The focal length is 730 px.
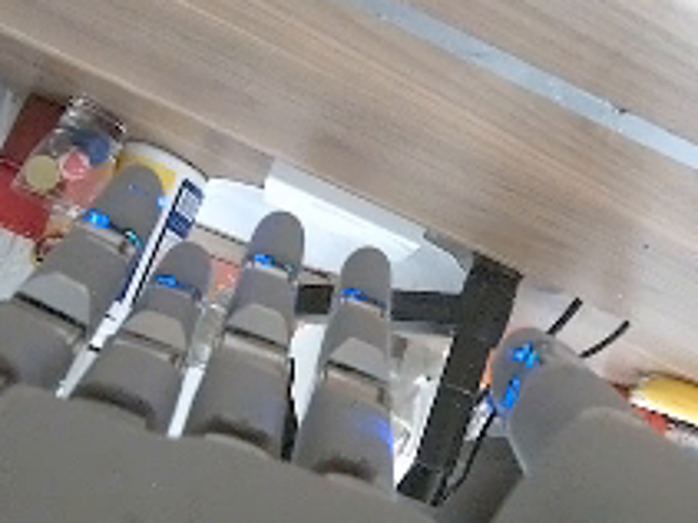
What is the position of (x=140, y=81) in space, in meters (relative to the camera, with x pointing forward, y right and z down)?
(0.531, -0.149, -0.120)

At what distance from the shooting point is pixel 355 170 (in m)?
0.523

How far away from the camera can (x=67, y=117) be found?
771 mm

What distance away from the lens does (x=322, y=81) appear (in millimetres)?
417

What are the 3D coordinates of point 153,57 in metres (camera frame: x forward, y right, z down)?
(0.484, -0.127, -0.123)

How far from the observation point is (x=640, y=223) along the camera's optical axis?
42.3cm

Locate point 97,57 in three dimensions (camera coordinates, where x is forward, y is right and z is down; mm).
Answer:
(523, -176, -133)

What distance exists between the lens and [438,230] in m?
0.572

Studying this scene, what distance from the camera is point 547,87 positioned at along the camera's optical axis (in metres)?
0.333

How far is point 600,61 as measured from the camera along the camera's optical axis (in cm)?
29.9

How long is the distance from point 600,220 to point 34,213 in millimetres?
623

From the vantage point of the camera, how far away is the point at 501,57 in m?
0.326

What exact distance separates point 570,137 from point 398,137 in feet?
0.376

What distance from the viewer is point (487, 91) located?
35.6cm
